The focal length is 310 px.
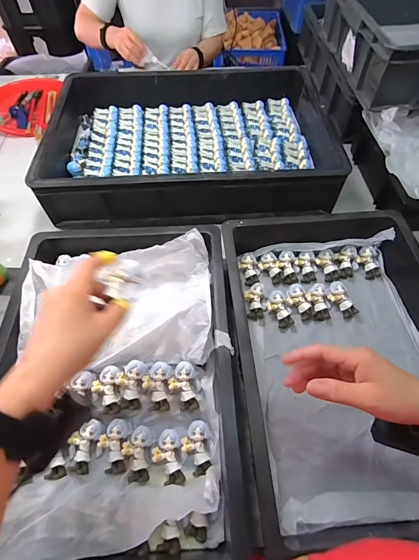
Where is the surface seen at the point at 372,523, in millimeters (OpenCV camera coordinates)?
(181, 271, 343)

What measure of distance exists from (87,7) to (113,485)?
4.274 feet

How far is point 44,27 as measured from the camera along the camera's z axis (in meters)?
2.001

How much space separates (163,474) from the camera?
0.394 meters

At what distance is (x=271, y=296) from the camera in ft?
1.694

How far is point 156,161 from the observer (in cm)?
67.8

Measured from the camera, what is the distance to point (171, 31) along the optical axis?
105.1 cm

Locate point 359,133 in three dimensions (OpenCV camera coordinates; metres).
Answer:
(0.336, -0.329, 0.693)

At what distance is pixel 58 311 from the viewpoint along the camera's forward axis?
25.5cm

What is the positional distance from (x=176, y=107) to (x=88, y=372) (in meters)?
0.682

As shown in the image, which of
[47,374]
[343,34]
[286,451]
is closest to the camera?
[47,374]

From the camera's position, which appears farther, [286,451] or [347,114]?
[347,114]

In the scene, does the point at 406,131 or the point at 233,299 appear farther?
the point at 406,131

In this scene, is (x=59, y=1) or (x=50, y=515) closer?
(x=50, y=515)

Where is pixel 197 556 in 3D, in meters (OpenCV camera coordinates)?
(-0.014, 0.310, 0.347)

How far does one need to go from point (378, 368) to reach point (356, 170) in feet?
1.862

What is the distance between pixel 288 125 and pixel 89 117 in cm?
48.9

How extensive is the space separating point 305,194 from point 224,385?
1.338 feet

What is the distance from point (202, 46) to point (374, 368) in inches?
46.90

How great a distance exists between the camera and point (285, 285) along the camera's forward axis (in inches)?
21.59

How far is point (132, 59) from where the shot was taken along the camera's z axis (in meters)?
0.911

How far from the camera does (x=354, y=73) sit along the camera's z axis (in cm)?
67.7

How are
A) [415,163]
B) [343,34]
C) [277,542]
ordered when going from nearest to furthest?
[277,542] < [415,163] < [343,34]
